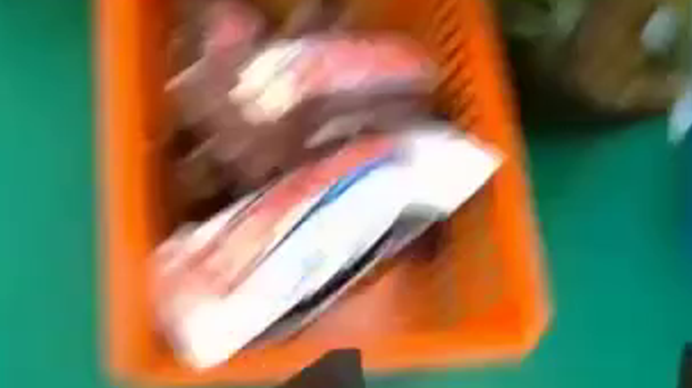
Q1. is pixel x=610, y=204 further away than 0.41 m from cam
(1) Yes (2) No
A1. 2

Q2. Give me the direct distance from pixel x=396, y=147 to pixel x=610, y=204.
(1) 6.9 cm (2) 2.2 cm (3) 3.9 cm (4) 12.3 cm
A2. 4

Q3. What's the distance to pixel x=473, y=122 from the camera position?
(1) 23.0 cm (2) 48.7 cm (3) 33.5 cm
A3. 1

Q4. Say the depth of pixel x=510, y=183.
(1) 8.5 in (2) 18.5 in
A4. 1

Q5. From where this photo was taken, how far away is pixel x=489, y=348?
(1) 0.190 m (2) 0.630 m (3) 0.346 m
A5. 1

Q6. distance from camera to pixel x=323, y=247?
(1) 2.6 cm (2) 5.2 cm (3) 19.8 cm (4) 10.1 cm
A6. 3

